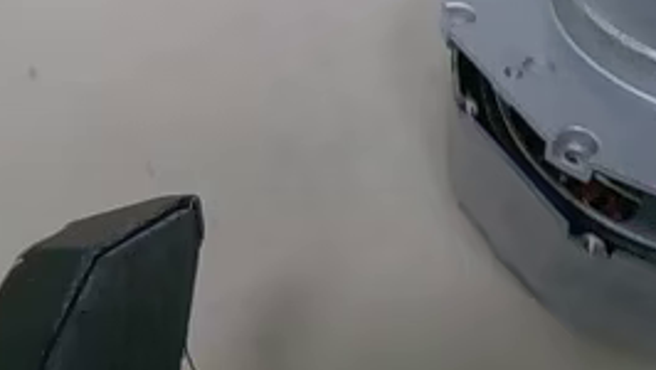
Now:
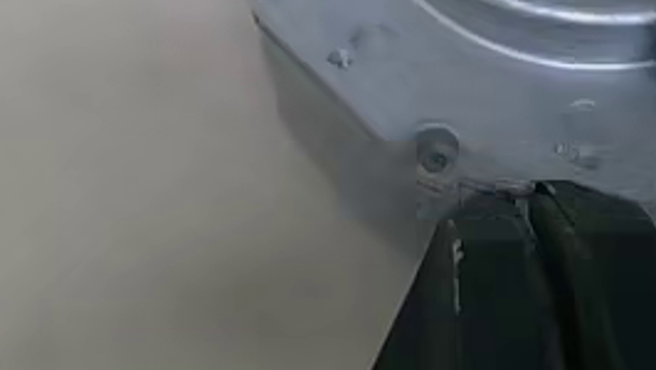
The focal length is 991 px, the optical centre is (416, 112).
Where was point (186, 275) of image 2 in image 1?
[365, 255]
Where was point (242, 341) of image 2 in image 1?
[407, 310]
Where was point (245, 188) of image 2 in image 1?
[414, 198]
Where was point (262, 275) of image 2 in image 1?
[424, 264]
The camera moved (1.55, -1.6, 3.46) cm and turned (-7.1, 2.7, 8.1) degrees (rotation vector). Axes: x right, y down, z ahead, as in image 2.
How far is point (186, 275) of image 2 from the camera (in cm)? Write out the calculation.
Same point in image 1: (365, 255)
Lens distortion: small
With the camera's turn undone = (365, 255) rotated by (7.1, -2.7, -8.1) degrees = (331, 141)
Disparity in x = 331 - 186 = 145 px
Pixels from centre = 331 - 416 = -85 px
Depth = (focal length · move right - pixels from centre · move ahead) / disparity = (991 · 1.55 - (-85) · 3.46) / 145 = (1536.05 - (-294.1)) / 145 = 1830.15 / 145 = 12.6 cm
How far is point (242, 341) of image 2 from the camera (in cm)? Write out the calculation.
Same point in image 1: (407, 310)
Lens distortion: small
With the camera's turn undone = (407, 310) rotated by (7.1, -2.7, -8.1) degrees = (380, 188)
Disparity in y = 188 - 341 = -153 px
Pixels from centre = 188 - 112 = 76 px
Depth = (focal length · move down - pixels from centre · move ahead) / disparity = (991 · (-1.6) - 76 · 3.46) / (-153) = (-1585.6 - 262.96) / (-153) = -1848.56 / (-153) = 12.1 cm
